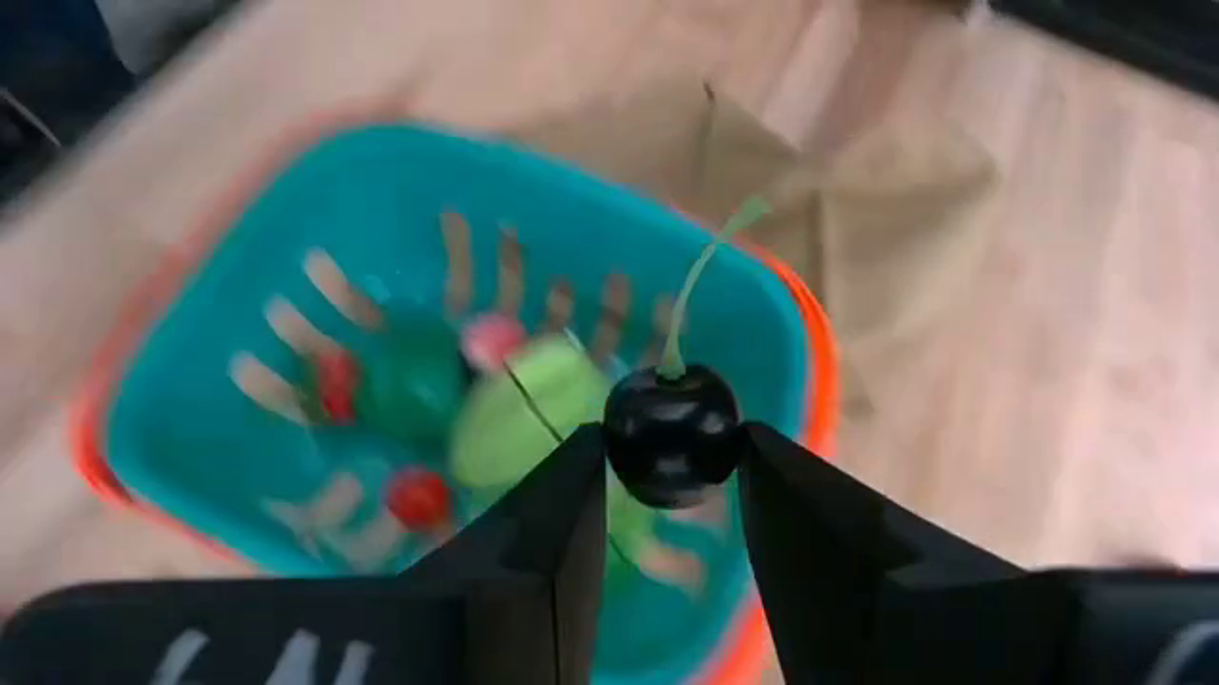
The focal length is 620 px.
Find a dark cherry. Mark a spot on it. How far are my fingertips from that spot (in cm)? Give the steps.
Where the fingertips would meet: pixel (680, 448), depth ≈ 10.9 cm
Dark cherry: pixel (671, 432), depth ≈ 9.8 cm
Forward = object depth − fingertip depth = 9.8 − 10.9 = -1.1 cm
Right of the fingertips ≈ -0.2 cm
Down from the fingertips ≈ -0.4 cm
Distance = √(forward² + right² + down²) = √((-1.1)² + (-0.2)² + (-0.4)²) = 1.2 cm
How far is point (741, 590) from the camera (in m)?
0.191
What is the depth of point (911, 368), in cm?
32.2
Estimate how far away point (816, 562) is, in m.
0.071
